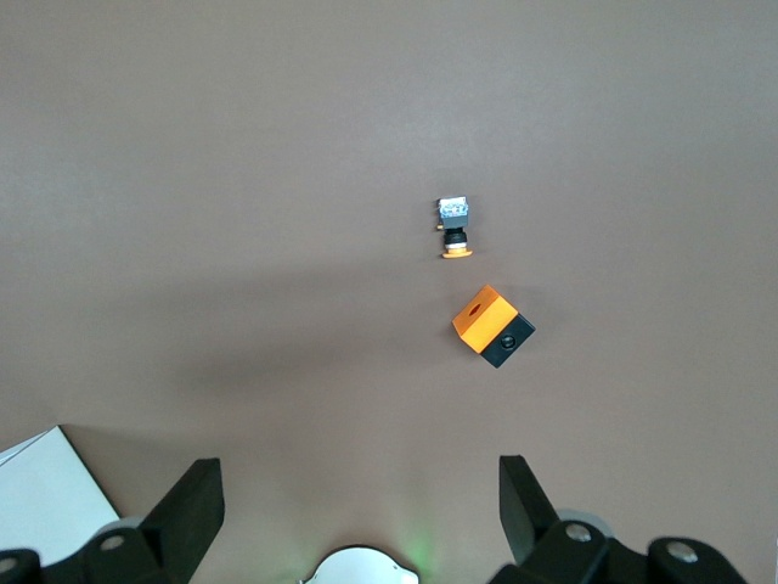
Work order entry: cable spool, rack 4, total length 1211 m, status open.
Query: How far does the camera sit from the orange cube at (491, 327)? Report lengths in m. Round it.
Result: 0.57 m
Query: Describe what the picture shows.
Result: A small orange and black block and a little part with a blue top and a yellow base lie on a plain grey surface, with black gripper parts and white objects along the bottom edge.
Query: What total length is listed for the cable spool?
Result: 1211 m
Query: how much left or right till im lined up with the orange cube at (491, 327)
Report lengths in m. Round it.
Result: Right: 0.14 m
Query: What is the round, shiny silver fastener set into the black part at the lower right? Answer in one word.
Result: Screw
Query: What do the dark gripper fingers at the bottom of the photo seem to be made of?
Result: They seem to be made of black plastic.
